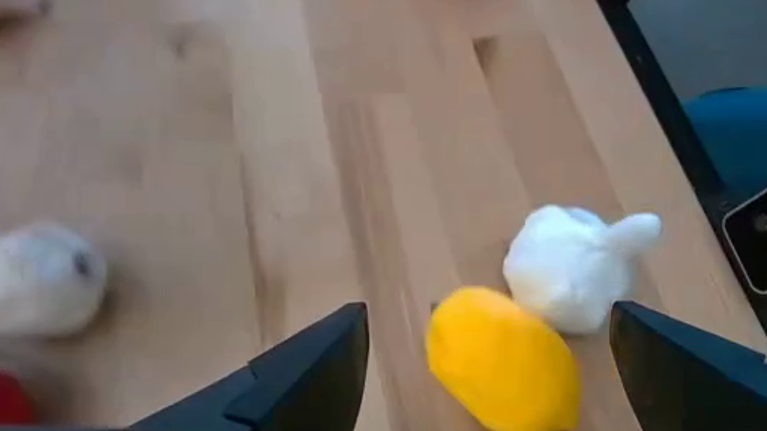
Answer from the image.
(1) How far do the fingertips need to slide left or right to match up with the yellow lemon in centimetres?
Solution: Close to 0.9 centimeters to the right.
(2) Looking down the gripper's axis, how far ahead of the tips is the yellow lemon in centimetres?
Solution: 5.6 centimeters or so.
